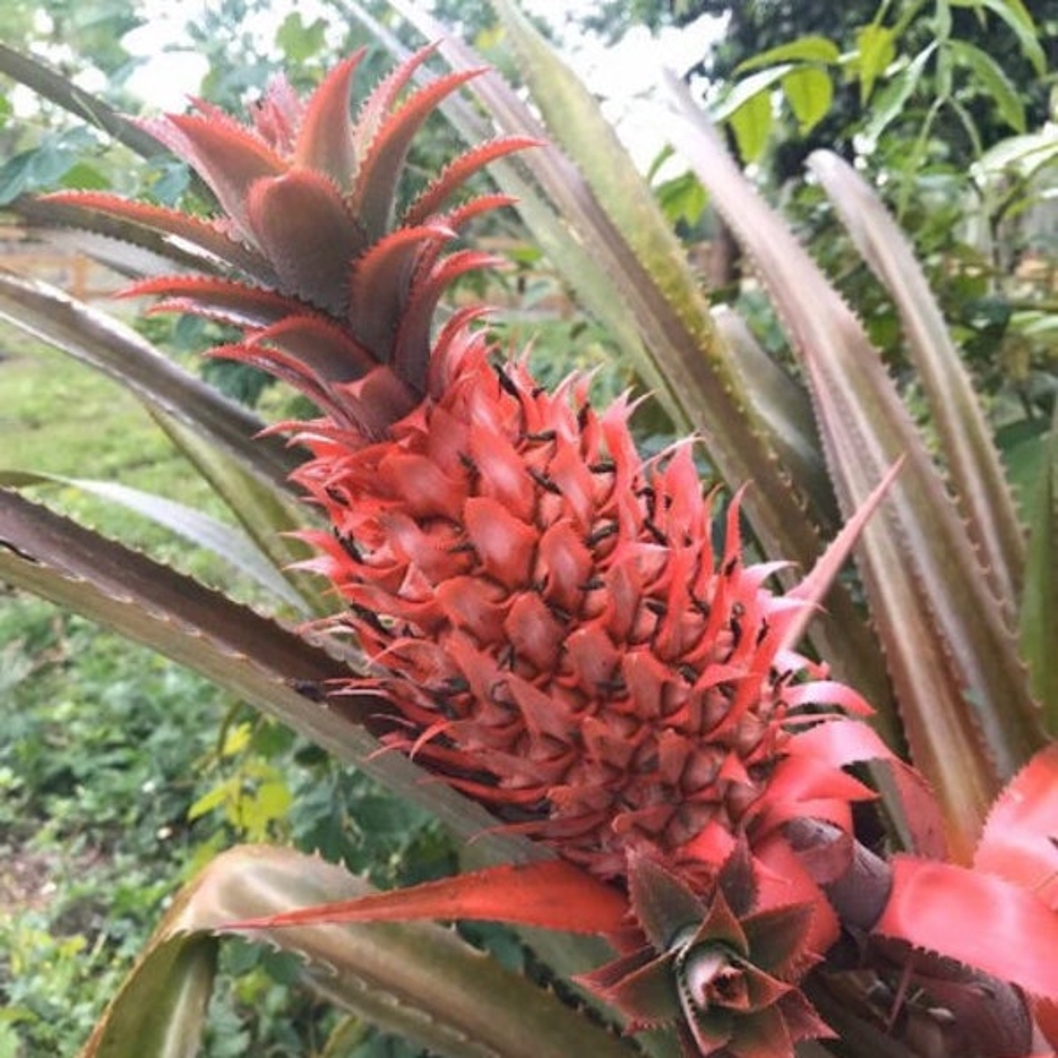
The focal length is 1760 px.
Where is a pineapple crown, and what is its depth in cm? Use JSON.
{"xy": [321, 237], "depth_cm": 41.6}
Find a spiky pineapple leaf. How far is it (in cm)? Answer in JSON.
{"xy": [914, 529], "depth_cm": 62.2}
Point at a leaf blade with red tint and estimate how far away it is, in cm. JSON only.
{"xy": [480, 900], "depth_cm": 43.3}
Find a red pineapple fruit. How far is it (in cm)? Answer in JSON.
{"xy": [492, 508], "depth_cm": 42.7}
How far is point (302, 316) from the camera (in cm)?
41.8
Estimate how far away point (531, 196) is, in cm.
67.4
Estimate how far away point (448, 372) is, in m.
0.447
